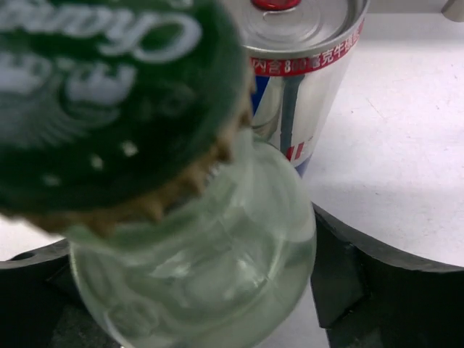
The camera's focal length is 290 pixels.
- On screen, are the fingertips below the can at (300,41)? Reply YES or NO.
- YES
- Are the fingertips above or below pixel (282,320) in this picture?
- above
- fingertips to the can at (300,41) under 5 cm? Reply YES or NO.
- NO
